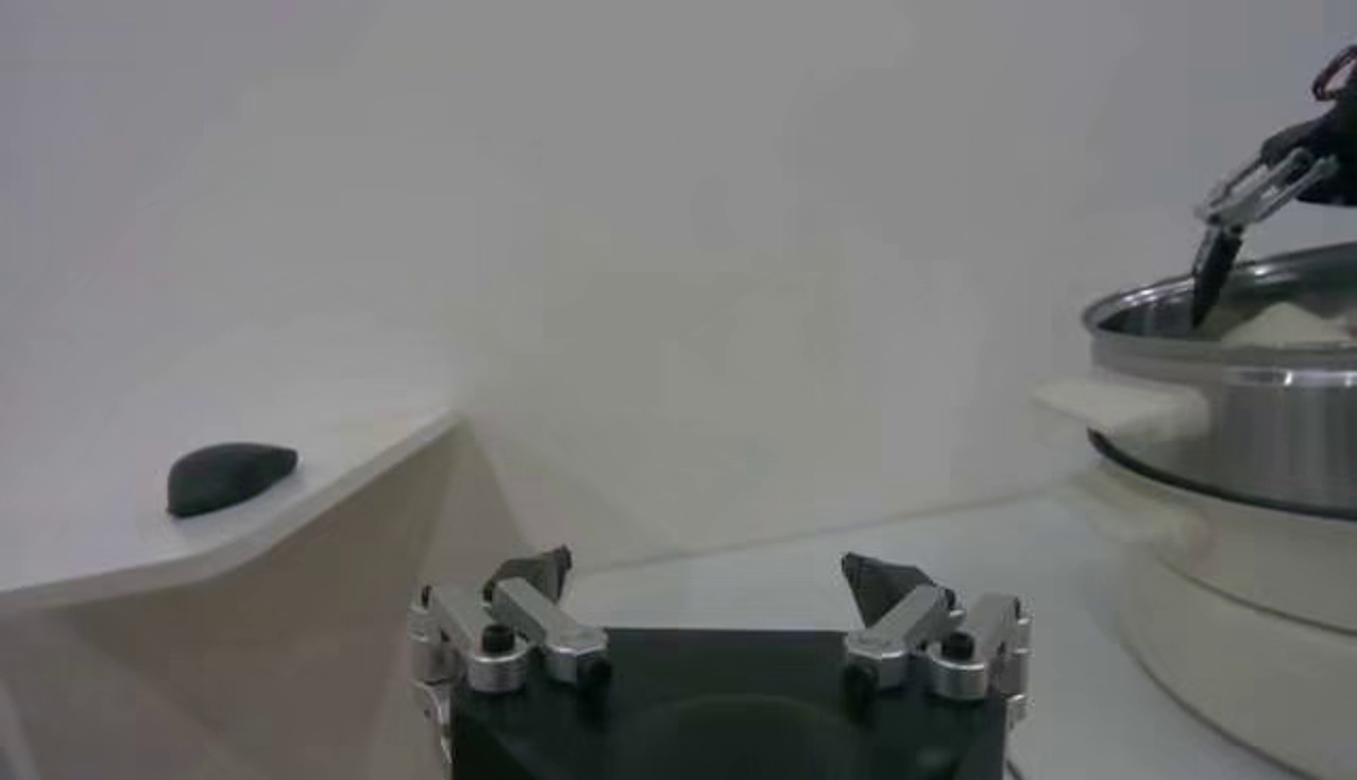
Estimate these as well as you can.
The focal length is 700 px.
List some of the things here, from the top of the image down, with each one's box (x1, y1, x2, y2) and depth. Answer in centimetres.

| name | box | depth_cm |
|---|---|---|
| silver steamer pot | [1073, 244, 1357, 519] | 32.6 |
| black eggplant-shaped object | [168, 443, 299, 519] | 52.8 |
| white electric cooker | [1064, 462, 1357, 778] | 33.3 |

